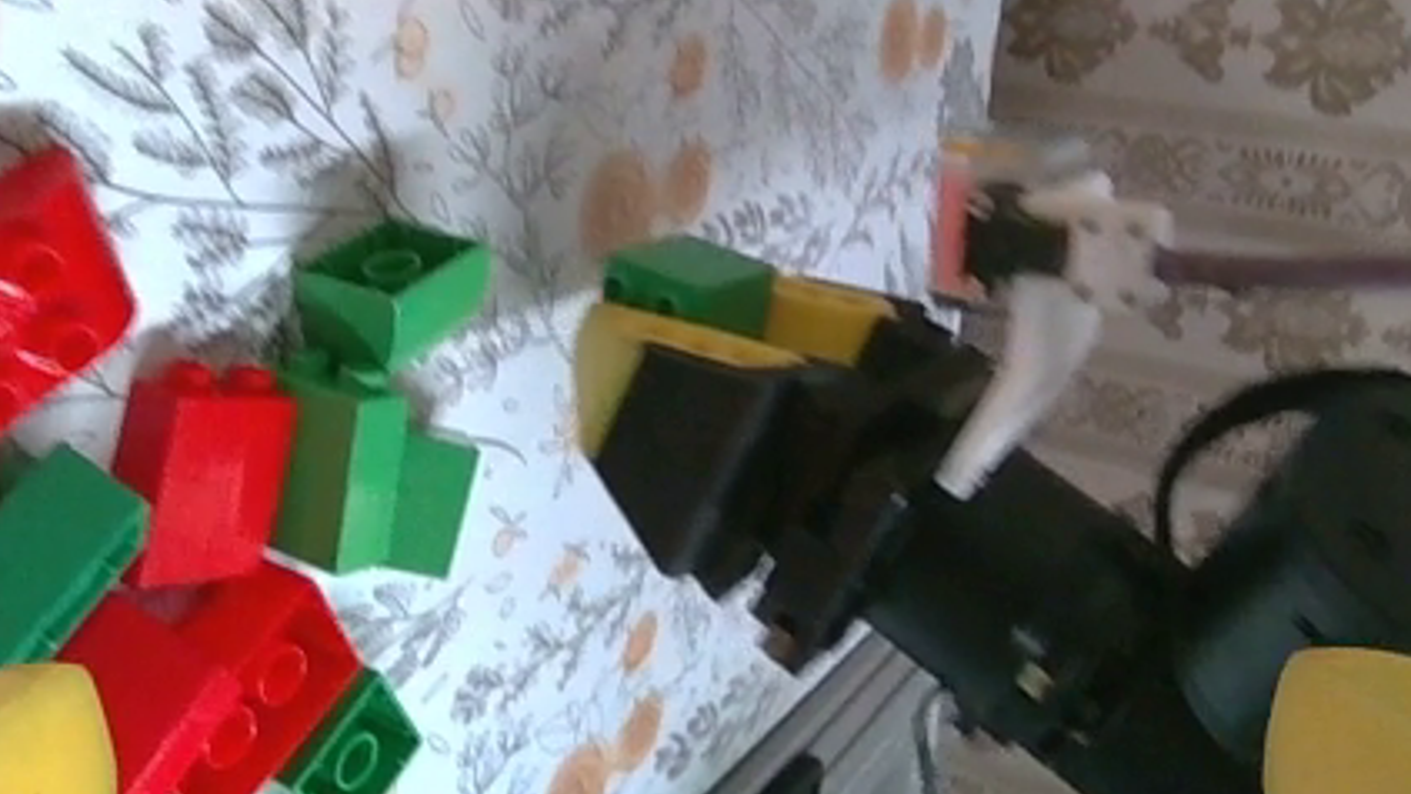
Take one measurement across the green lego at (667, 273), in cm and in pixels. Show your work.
True size ≈ 4.4 cm
Opposite edges: (611, 259), (769, 300)
Apparent size = √((769 − 611)² + (300 − 259)²) = 163 px
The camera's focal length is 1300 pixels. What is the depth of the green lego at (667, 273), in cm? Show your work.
Depth = focal length × true size / apparent size = 1300 × 4.4 / 163 = 35.1 cm
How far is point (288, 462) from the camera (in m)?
0.276
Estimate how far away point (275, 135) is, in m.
0.277
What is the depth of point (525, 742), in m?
0.406
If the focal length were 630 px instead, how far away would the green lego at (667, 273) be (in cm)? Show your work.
Depth = focal length × true size / apparent size = 630 × 4.4 / 163 = 17.0 cm
